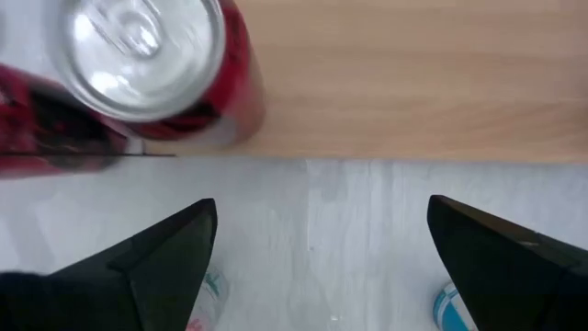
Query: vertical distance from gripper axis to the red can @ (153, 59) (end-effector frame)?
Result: 54mm up
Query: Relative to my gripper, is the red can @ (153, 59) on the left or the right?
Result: left
